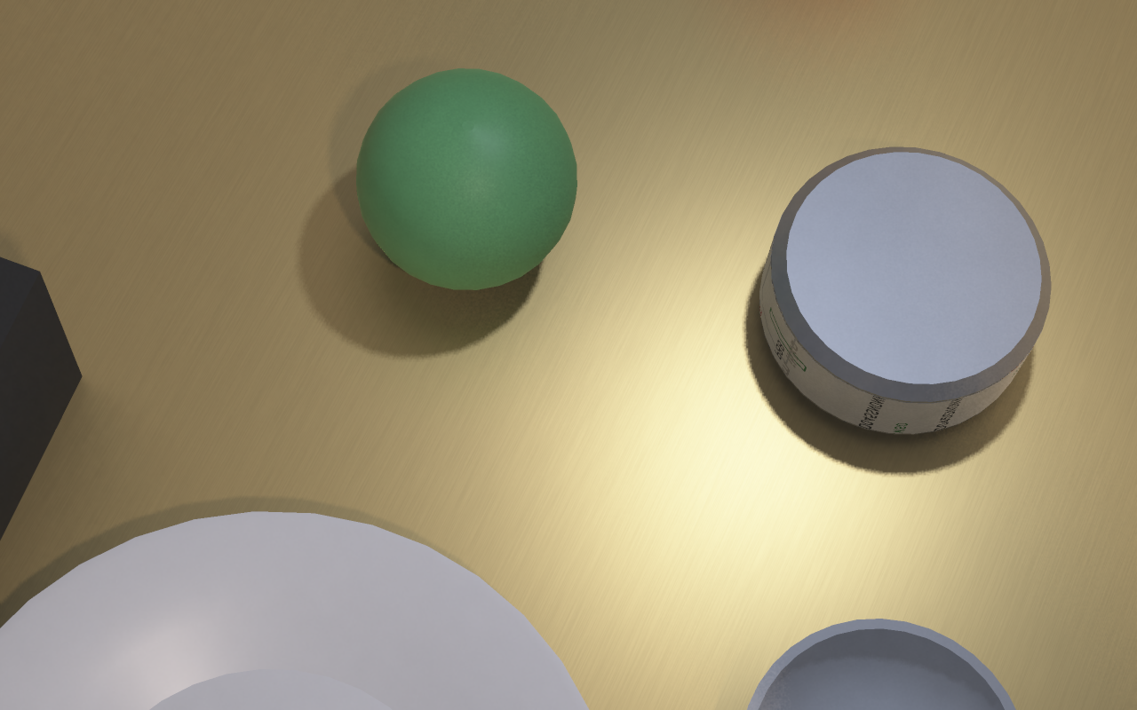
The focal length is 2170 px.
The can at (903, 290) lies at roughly six hundred forty-seven millimetres from the camera.
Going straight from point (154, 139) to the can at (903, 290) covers two hundred forty-two millimetres.
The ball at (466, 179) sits six hundred twenty-two millimetres from the camera.
